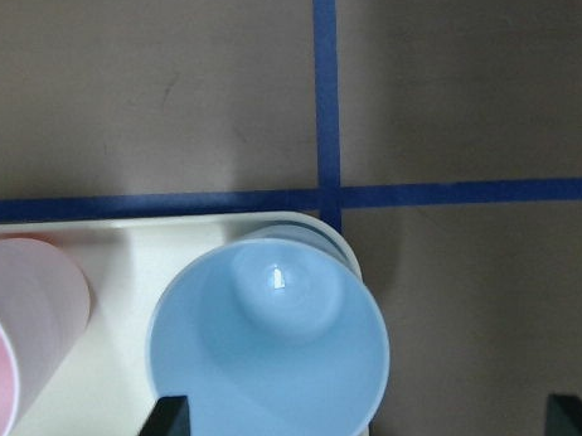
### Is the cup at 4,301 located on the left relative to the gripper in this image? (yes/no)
yes

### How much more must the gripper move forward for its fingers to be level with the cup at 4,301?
1.3 in more.

